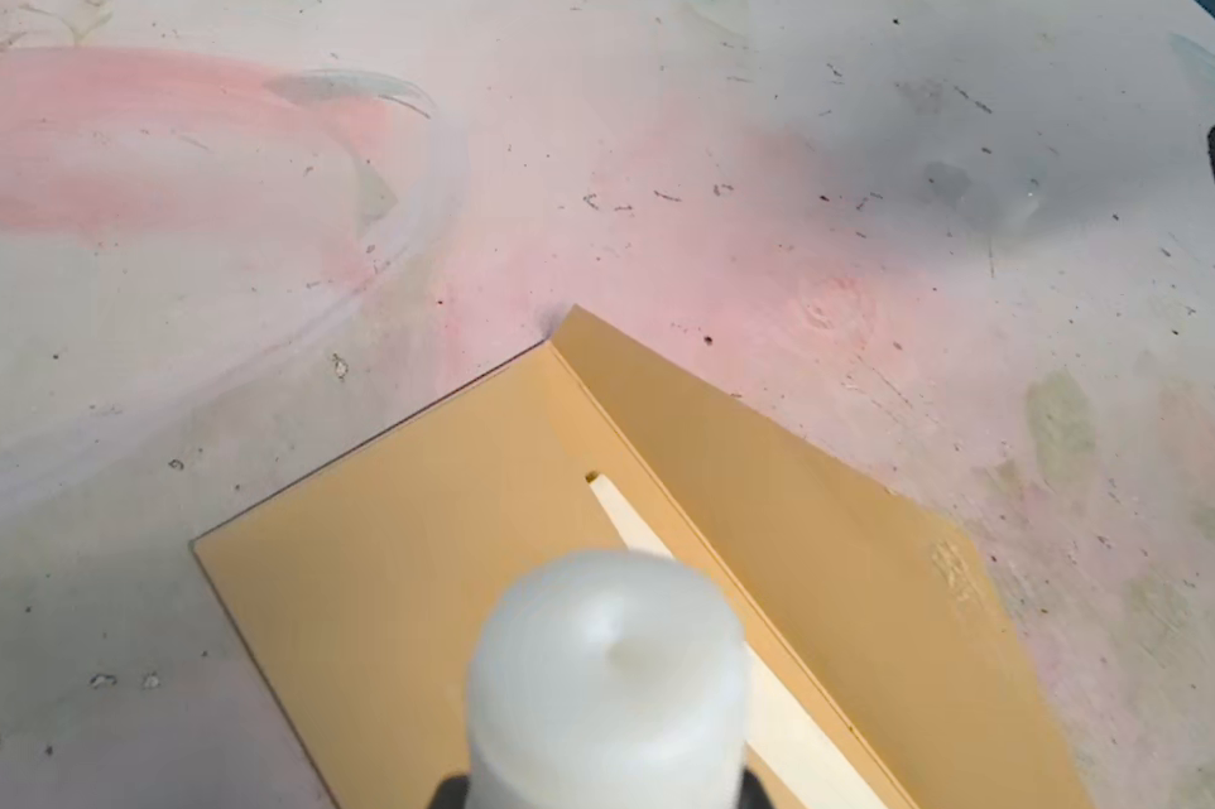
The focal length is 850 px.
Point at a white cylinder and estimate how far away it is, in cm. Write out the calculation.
Location: (610, 665)
Opposite edges: (469, 769), (741, 779)
Apparent size = √((741 − 469)² + (779 − 769)²) = 272 px
True size ≈ 2.1 cm
Distance from the camera = focal length × true size ÷ apparent size = 850 × 2.1 ÷ 272 = 6.6 cm
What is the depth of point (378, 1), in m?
0.332
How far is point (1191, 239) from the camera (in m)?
0.402
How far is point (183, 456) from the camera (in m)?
0.213
